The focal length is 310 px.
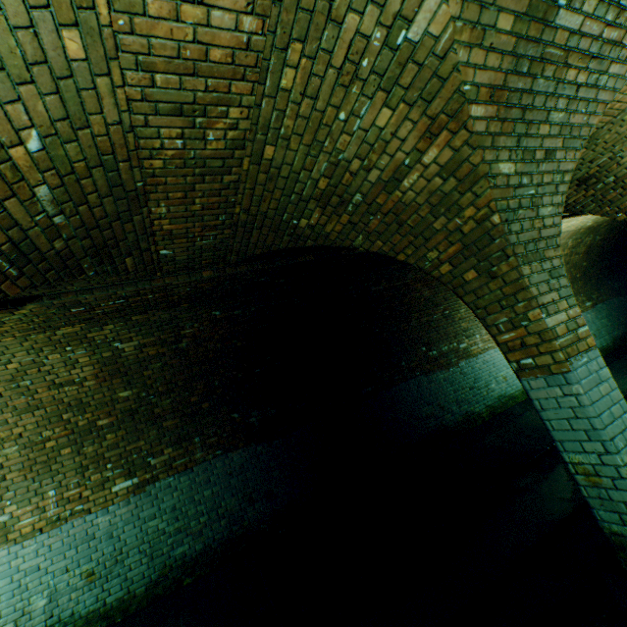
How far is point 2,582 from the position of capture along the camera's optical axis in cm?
445

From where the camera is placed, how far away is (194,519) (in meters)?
5.44

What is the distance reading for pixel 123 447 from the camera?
5.38 m

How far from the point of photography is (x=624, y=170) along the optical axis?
4.96 m

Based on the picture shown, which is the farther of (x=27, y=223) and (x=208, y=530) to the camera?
(x=208, y=530)

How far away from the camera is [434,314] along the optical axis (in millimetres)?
8506

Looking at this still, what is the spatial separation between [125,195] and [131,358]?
3.48 meters

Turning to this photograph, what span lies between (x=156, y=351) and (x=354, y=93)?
192 inches

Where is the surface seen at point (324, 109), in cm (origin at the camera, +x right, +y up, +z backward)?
(8, 153, -234)

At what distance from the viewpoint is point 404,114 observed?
2281 mm

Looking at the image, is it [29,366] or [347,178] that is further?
[29,366]

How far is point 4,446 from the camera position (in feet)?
15.6

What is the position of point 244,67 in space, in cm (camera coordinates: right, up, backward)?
(-44, 158, -201)

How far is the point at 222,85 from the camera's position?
2.07 meters

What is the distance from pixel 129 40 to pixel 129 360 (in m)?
4.68

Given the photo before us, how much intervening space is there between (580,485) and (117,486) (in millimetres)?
6247

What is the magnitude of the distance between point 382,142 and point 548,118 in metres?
1.35

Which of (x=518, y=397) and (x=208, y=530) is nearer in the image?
(x=208, y=530)

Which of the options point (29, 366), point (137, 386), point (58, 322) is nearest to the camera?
point (58, 322)

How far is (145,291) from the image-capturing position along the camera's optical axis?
13.2 feet

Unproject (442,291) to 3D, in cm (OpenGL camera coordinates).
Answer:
(345, 59, -843)

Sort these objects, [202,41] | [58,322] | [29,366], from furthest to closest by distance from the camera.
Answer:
1. [29,366]
2. [58,322]
3. [202,41]

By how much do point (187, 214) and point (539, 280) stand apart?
3277 millimetres
